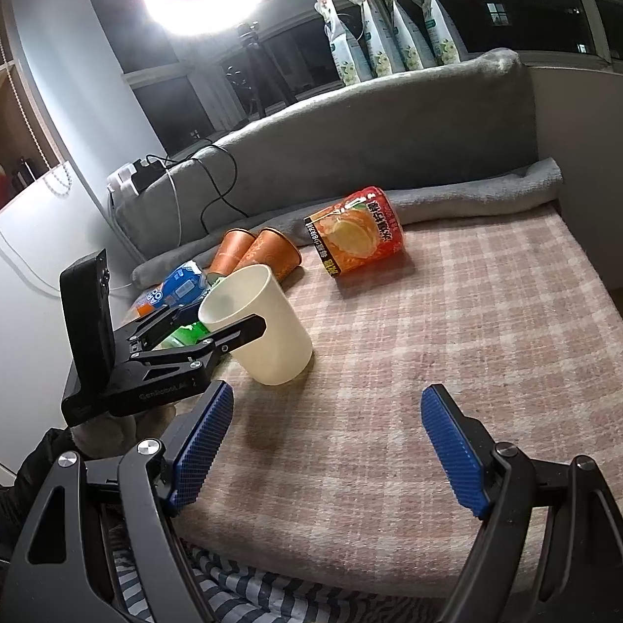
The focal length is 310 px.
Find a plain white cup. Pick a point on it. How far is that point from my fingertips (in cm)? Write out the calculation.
Where the fingertips would meet: pixel (326, 391), depth ≈ 12.9 cm
Plain white cup: pixel (279, 354), depth ≈ 26.2 cm
Ahead = object depth - fingertip depth = 26.2 - 12.9 = 13.3 cm
Right of the fingertips ≈ -3.9 cm
Down from the fingertips ≈ 0.5 cm
Straight-line distance = √(ahead² + right² + down²) = √(13.3² + (-3.9)² + 0.5²) = 13.9 cm
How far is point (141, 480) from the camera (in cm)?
6.1
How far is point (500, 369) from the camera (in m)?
0.21
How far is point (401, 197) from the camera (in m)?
0.38
